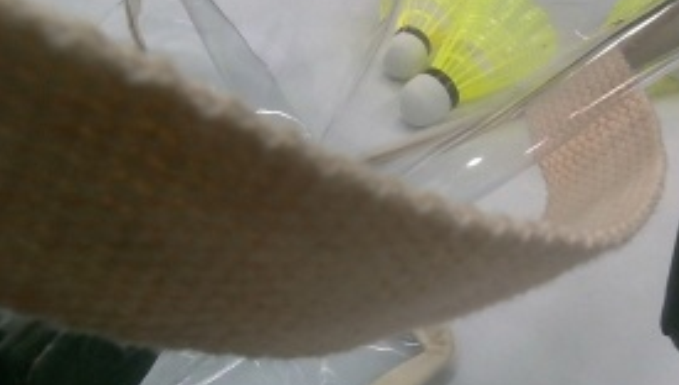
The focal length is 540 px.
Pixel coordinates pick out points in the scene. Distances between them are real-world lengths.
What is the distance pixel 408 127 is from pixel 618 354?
0.456 ft

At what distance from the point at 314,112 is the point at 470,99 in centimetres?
7.8

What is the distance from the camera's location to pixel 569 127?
11.3 cm

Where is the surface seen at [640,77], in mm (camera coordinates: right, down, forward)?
(63, -24, 110)

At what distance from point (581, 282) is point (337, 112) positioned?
0.462ft

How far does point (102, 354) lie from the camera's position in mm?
72

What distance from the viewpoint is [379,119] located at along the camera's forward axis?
271 mm

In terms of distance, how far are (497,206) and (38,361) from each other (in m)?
0.20

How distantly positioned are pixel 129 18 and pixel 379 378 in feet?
0.74

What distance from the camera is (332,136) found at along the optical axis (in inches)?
10.11

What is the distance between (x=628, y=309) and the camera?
0.19 meters

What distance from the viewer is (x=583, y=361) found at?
0.17m

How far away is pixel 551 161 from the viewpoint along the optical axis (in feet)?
0.36

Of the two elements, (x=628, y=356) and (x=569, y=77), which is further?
(x=628, y=356)

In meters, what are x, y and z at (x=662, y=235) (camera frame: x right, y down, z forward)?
(0.140, 0.019, 0.224)

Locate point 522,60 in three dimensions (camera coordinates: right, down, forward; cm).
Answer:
(9.2, -6.6, 26.5)

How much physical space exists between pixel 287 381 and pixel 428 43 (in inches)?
7.99

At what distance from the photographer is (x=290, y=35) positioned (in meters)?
0.34

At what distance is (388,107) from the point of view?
282mm

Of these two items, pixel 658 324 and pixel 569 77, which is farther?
pixel 658 324
